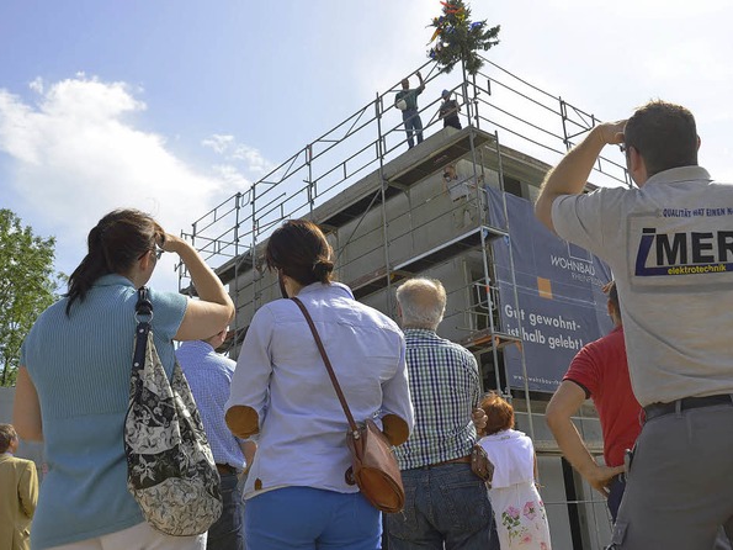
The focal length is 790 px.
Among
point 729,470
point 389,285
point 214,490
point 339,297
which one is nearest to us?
point 729,470

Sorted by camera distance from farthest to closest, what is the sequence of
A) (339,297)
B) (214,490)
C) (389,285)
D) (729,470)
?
(389,285) → (339,297) → (214,490) → (729,470)

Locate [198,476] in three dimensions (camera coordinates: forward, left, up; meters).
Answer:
(2.18, 0.46, -0.55)

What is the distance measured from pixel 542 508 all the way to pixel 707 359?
358 cm

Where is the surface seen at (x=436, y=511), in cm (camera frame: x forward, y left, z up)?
(356, -31, -106)

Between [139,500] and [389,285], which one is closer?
[139,500]

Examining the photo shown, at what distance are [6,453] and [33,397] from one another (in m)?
4.18

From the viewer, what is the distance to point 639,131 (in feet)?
7.41

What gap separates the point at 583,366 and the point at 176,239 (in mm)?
1776

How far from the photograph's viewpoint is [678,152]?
223 centimetres

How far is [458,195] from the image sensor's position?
12.9 meters

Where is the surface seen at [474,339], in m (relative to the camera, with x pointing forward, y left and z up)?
(11.73, -1.60, -0.96)

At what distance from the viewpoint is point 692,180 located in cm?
218

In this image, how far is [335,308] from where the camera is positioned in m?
2.55

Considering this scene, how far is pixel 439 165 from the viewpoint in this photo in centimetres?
1382

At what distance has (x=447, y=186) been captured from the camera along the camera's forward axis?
1334 centimetres

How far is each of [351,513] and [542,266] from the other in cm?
1159

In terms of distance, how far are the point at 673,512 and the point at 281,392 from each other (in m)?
1.14

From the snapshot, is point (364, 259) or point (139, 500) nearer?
point (139, 500)

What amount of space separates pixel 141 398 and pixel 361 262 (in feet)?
42.7

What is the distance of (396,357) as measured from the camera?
8.52 feet

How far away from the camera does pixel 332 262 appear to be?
2.74 metres

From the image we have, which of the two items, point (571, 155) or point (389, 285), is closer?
point (571, 155)
